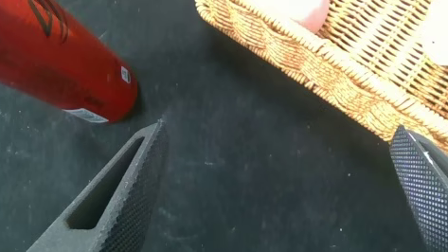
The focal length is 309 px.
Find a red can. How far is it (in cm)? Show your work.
Position in the image: (45, 56)
Endpoints: (24, 91), (60, 6)
Size in pixels = √((60 − 24)² + (91 − 6)²) = 92 px
Actual size ≈ 5.0 cm
Depth = focal length × actual size ÷ size in pixels = 309 × 5.0 ÷ 92 = 16.8 cm
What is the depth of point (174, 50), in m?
0.26
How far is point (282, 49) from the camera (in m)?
0.21
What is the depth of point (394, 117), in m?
0.19
